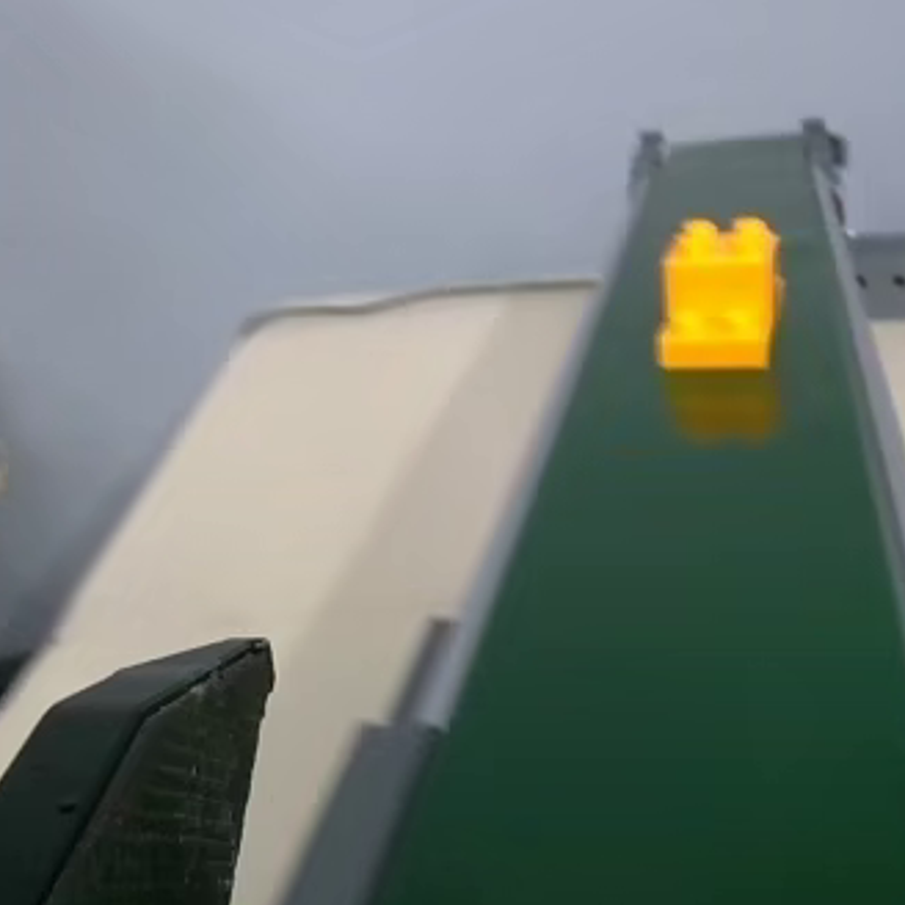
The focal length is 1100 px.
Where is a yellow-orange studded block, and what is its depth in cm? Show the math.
Pixel: (718, 277)
Edge pixels: (663, 293), (779, 293)
Size in the image = 779 - 663 = 116 px
Real size: about 3.3 cm
Depth = focal length * real size / size in the image = 1100 * 3.3 / 116 = 31.3 cm
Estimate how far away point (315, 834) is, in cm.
15.1
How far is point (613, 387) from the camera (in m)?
0.30
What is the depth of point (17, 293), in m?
0.86
